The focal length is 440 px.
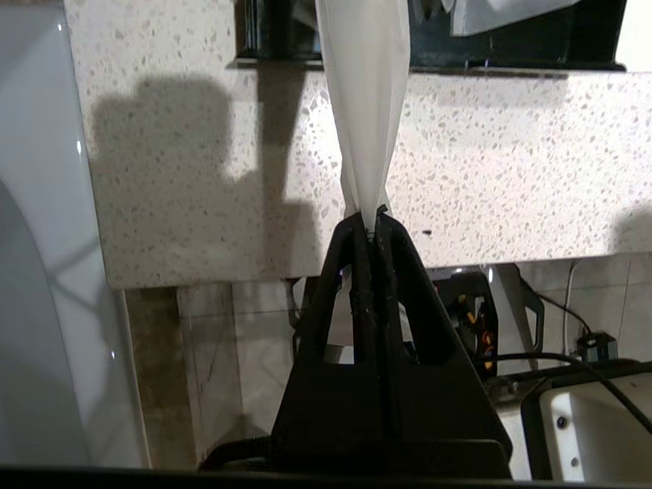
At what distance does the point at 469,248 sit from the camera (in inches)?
12.27

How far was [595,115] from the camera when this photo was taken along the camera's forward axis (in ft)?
0.981

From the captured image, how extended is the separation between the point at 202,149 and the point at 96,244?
0.092m

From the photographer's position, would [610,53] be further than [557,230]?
No

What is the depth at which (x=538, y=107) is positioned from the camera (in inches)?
11.54

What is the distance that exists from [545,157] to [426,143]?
8.6 centimetres

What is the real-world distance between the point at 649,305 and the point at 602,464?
1193mm

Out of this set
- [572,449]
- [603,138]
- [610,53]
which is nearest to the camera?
[610,53]

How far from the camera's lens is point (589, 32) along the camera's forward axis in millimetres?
257

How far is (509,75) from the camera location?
0.938 ft

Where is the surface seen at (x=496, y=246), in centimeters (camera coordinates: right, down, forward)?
(12.2, 0.2, 31.4)

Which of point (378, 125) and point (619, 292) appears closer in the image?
point (378, 125)

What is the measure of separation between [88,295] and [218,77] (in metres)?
0.165

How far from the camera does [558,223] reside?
0.315 meters

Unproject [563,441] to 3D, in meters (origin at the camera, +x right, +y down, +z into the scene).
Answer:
(0.207, 0.171, 0.376)

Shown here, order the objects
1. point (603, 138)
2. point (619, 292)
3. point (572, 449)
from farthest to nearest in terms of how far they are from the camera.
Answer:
point (619, 292)
point (572, 449)
point (603, 138)

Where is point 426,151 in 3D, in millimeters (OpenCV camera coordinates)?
(66, -62, 291)

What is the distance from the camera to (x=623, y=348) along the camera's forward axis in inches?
51.47

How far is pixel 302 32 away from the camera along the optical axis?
25.7cm

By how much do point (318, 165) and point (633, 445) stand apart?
1.022 ft

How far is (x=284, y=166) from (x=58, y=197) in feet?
0.460

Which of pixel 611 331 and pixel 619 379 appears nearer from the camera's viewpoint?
pixel 619 379

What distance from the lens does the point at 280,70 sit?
26.8 centimetres
